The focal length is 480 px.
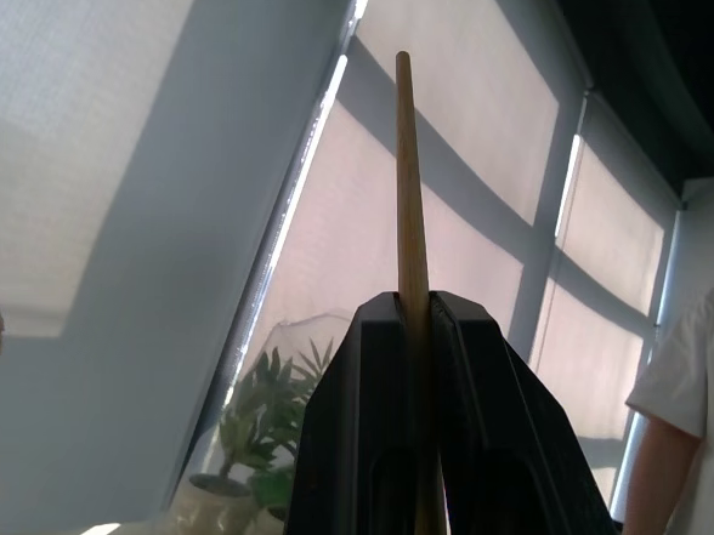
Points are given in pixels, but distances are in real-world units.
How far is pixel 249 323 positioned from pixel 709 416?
825 mm

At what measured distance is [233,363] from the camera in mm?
946

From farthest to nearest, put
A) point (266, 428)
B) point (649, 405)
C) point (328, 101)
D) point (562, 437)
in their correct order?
1. point (328, 101)
2. point (649, 405)
3. point (266, 428)
4. point (562, 437)

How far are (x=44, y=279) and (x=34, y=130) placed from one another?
219 mm

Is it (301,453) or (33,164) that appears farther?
(33,164)

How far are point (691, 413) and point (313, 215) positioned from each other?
79.0 centimetres

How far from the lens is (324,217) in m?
1.076

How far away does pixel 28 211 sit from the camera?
707 millimetres

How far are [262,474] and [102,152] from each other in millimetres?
557

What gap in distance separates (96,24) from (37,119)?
18.1cm

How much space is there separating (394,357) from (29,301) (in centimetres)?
80.5

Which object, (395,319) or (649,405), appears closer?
(395,319)

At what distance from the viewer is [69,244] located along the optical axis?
0.745 meters

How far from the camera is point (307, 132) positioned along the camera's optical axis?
3.414 feet

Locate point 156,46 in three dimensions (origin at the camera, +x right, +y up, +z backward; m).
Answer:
(-0.340, 0.375, -0.816)

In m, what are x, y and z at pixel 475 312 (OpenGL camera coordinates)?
(0.020, -0.007, -0.080)

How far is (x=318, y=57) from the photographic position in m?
1.048

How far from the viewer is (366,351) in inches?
2.79

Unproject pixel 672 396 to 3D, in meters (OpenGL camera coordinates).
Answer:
(0.535, -0.219, -0.798)

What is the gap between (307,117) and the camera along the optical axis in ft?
3.410

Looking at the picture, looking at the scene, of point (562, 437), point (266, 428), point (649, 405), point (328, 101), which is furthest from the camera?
point (328, 101)

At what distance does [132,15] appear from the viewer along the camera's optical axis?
790mm

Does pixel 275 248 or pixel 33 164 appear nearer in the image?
pixel 33 164
